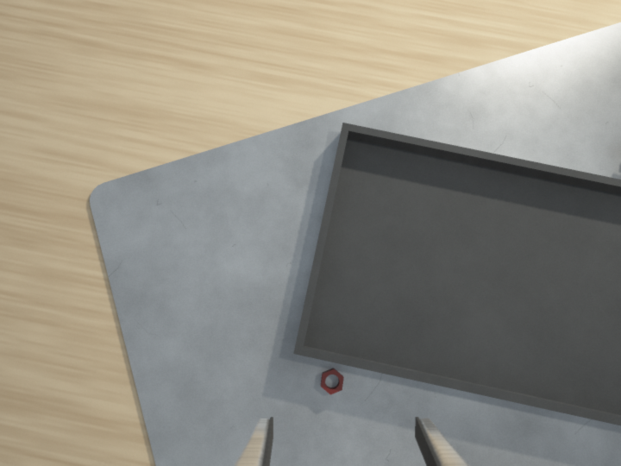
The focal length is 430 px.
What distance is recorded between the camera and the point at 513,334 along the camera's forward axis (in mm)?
329

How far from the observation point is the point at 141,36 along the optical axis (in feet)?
1.24

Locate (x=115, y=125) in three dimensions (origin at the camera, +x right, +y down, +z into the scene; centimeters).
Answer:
(-16.6, -9.1, 36.2)

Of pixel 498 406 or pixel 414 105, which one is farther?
pixel 414 105

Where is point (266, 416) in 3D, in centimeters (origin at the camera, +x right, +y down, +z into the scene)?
(-3.3, 13.7, 31.9)

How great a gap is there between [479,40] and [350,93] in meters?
0.13

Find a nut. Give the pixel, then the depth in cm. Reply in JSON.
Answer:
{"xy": [337, 387], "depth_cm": 31.5}

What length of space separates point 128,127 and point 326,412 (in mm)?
282

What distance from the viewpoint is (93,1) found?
384mm

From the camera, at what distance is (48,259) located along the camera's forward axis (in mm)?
340

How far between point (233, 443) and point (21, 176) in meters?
0.28

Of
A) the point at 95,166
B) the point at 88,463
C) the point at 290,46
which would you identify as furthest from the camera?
the point at 290,46

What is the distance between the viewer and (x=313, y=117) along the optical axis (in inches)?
14.31

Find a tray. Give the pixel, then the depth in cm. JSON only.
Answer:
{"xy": [469, 273], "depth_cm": 33.7}

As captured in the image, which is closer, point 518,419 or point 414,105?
point 518,419

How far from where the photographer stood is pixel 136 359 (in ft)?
1.07

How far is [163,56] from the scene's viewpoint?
0.38 metres

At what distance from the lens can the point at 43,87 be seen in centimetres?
36.8

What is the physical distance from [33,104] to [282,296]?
0.27 metres
